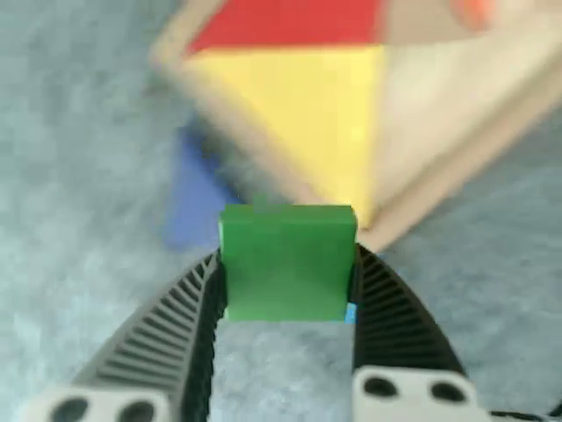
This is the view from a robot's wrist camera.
depth order point x=414, y=251 vs point x=141, y=40 - farther: Point x=414, y=251
3D distance between point x=414, y=251 and point x=141, y=40: 14.2 centimetres
closer: point x=448, y=55 or point x=84, y=376: Point x=84, y=376
larger camera distance point x=206, y=220 or point x=56, y=344: Point x=56, y=344
point x=146, y=318 observed depth: 9.3 centimetres
3D dist point x=56, y=344 to point x=206, y=220: 10.7 centimetres
point x=146, y=318 to point x=448, y=55 dist: 13.7 centimetres
